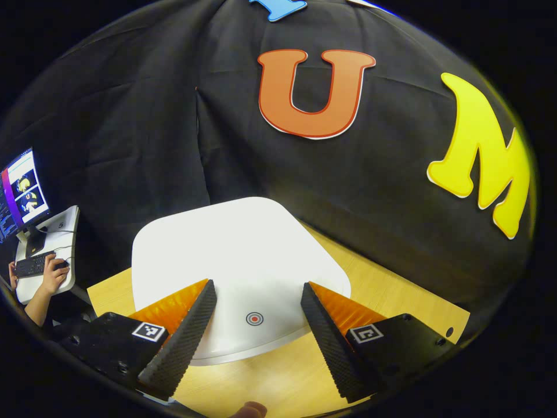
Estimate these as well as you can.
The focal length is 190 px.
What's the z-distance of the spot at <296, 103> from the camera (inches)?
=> Close to 15 inches.
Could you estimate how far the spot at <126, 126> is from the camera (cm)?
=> Estimated at 44 centimeters.
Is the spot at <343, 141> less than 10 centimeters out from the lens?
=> no
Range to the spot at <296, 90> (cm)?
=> It's roughly 36 centimeters from the lens.
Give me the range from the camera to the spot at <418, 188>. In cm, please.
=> The spot at <418, 188> sits about 29 centimeters away.
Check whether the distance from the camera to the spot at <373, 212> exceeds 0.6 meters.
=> no
